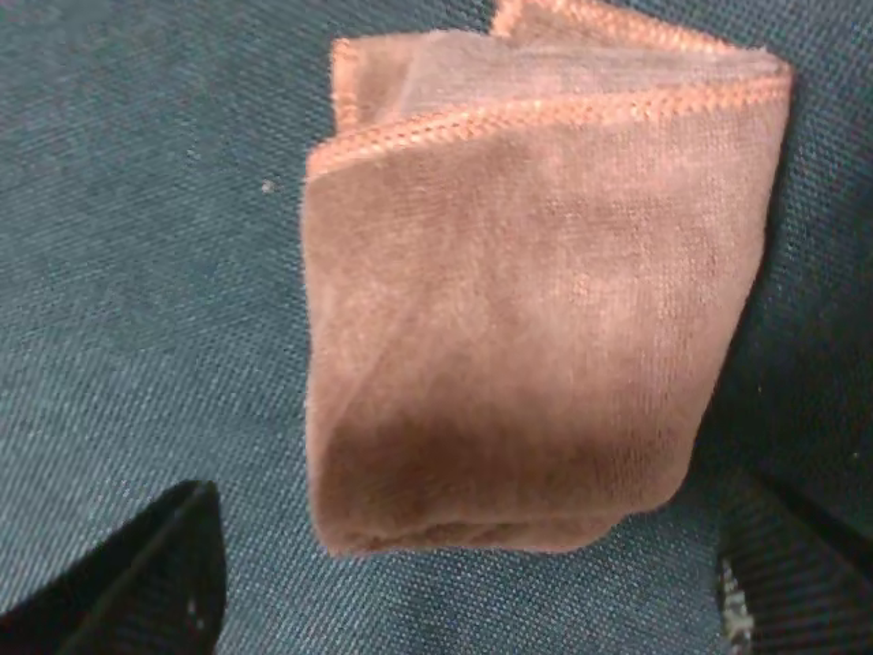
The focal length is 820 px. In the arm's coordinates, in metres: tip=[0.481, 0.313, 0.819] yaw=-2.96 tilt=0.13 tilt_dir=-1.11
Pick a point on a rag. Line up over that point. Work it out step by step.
Rag: pixel (534, 300)
Where the gripper would land: (469, 443)
Offset right in the picture ≈ 0.013 m
Offset up in the picture ≈ 0.025 m
Picture right, in the arm's axes = (cos(yaw), sin(yaw)) = (cos(-2.96), sin(-2.96)) = (-0.984, -0.181)
Picture up, in the arm's axes = (-sin(yaw), cos(yaw)) = (0.181, -0.984)
Move = offset right × picture right + offset up × picture up = 0.013 × (-0.984, -0.181) + 0.025 × (0.181, -0.984) = (-0.008, -0.027) m
Goal = tip + move = (0.481, 0.313) + (-0.008, -0.027) = (0.473, 0.286) m
Distance to move = √((-0.008)² + (-0.027)²) = 0.028 m
Lined up to begin with (within 0.02 m)? 0.028 ≥ 0.02, so no
